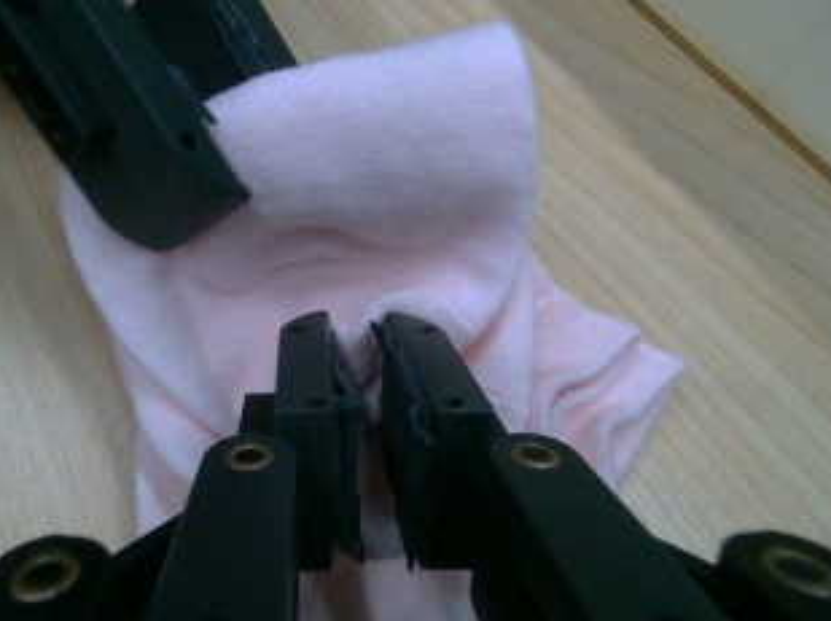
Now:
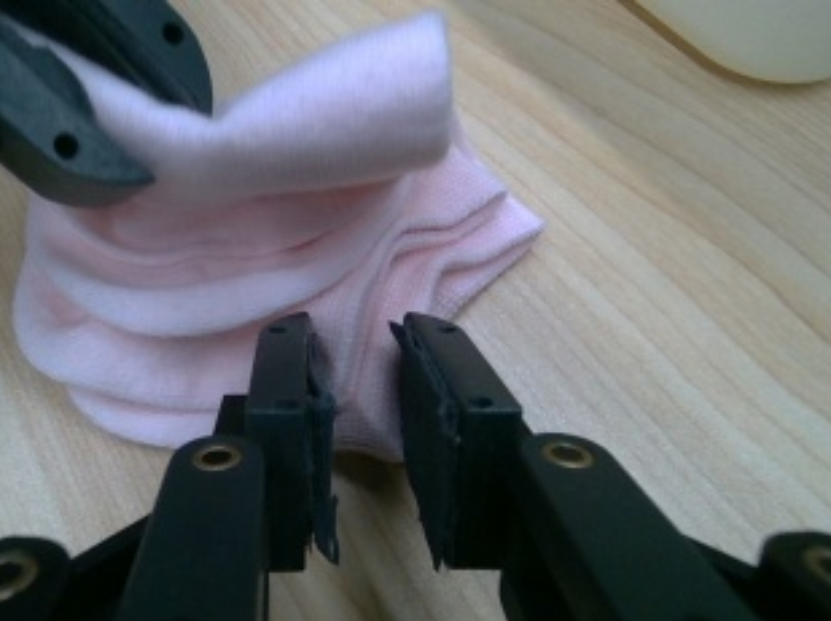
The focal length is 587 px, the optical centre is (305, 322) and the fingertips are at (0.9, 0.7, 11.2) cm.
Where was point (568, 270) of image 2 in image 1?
[725, 397]
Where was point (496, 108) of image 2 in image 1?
[640, 214]
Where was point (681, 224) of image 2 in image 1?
out of view
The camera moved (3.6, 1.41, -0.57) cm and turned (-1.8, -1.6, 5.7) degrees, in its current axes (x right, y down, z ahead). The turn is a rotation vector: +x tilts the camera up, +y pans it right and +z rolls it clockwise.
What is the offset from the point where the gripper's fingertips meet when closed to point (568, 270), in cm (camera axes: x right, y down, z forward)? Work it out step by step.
Same point in image 1: (725, 397)
Lens distortion: small
Corrected for the turn = (725, 397) rotated by (1.8, 1.6, -5.7) degrees = (754, 336)
Parallax in x = 754 - 568 = 186 px
Pixels from centre = 754 - 305 = 449 px
Depth = (focal length * move right - pixels from centre * move ahead) / parallax = (587 * 3.6 - 449 * (-0.57)) / 186 = (2113.2 - (-255.93)) / 186 = 2369.13 / 186 = 12.7 cm
Right of the camera = (x - centre x) * depth / focal length = (568 - 305) * 12.7 / 587 = 5.7 cm
Down from the camera = (y - centre y) * depth / focal length = (270 - 322) * 12.7 / 587 = -1.1 cm
From the fingertips = (right, down, depth) - fingertips = (5.7, -1.1, 12.7) - (0.9, 0.7, 11.2) = (4.8, -1.8, 1.5) cm
Is that point where the fingertips would close? no
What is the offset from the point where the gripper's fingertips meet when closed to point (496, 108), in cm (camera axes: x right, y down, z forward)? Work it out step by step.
Same point in image 1: (640, 214)
Lens distortion: small
Corrected for the turn = (640, 214) rotated by (1.8, 1.6, -5.7) degrees = (651, 158)
Parallax in x = 651 - 496 = 155 px
Pixels from centre = 651 - 305 = 346 px
Depth = (focal length * move right - pixels from centre * move ahead) / parallax = (587 * 3.6 - 346 * (-0.57)) / 155 = (2113.2 - (-197.22)) / 155 = 2310.42 / 155 = 14.9 cm
Right of the camera = (x - centre x) * depth / focal length = (496 - 305) * 14.9 / 587 = 4.8 cm
Down from the camera = (y - centre y) * depth / focal length = (108 - 322) * 14.9 / 587 = -5.4 cm
From the fingertips = (right, down, depth) - fingertips = (4.8, -5.4, 14.9) - (0.9, 0.7, 11.2) = (3.9, -6.1, 3.7) cm
Is that point where the fingertips would close? no
